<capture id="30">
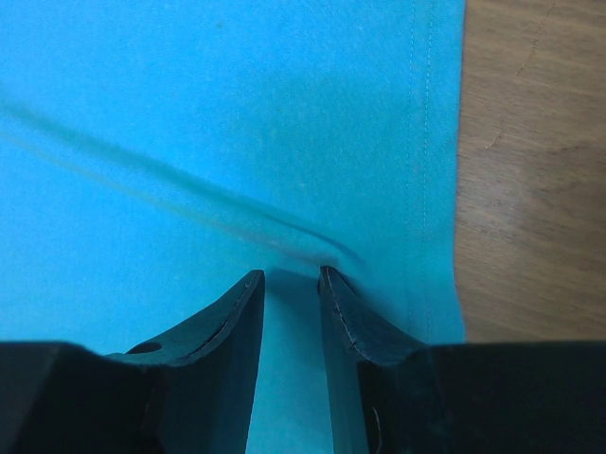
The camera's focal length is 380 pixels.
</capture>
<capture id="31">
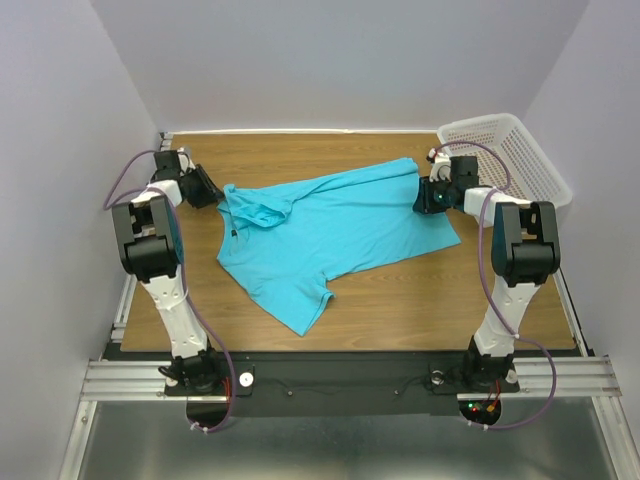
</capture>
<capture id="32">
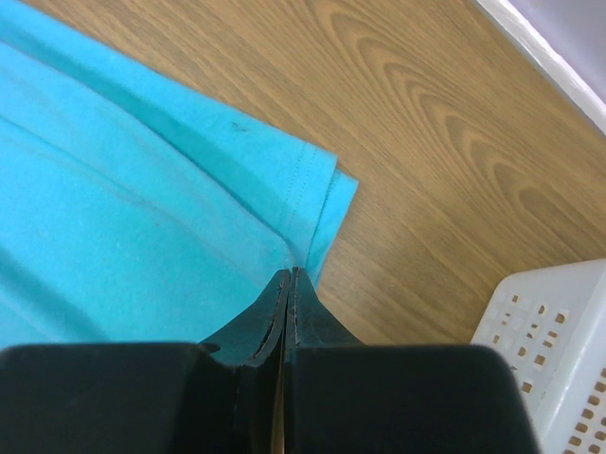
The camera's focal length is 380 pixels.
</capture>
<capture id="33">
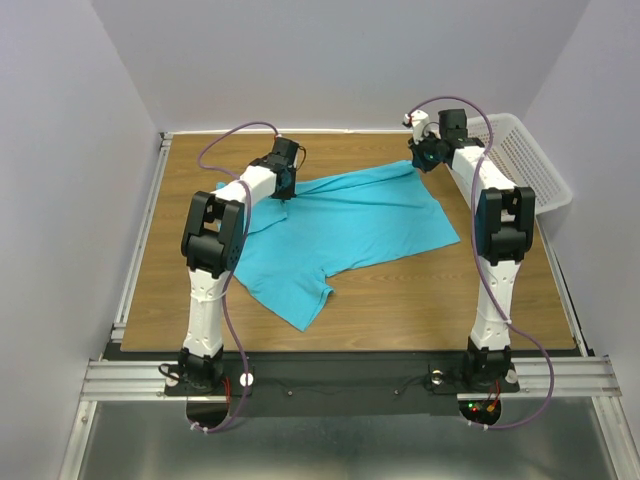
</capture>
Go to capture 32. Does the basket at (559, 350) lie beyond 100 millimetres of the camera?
yes

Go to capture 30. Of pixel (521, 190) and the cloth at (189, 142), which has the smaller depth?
pixel (521, 190)

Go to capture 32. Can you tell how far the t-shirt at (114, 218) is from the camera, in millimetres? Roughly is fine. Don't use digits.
one hundred ninety-nine millimetres

